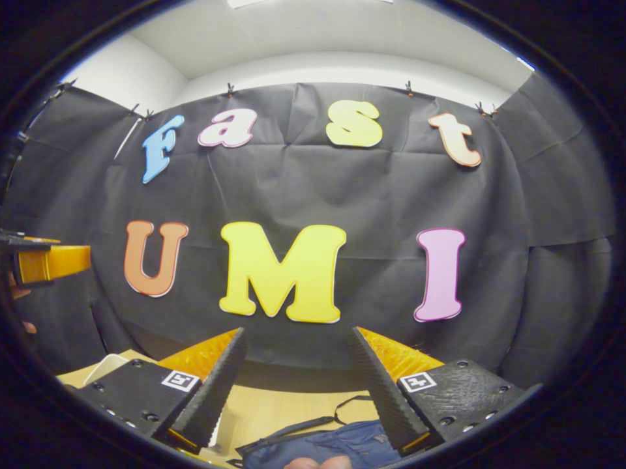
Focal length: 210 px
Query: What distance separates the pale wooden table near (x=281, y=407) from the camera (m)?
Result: 0.463 m.
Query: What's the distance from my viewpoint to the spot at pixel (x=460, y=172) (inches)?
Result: 23.4 in.
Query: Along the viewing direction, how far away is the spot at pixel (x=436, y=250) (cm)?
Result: 54.2 cm.
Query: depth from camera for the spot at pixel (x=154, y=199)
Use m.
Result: 0.595 m.
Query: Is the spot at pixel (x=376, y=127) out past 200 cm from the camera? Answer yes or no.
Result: No.
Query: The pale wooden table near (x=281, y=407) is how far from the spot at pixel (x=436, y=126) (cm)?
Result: 125.8 cm.
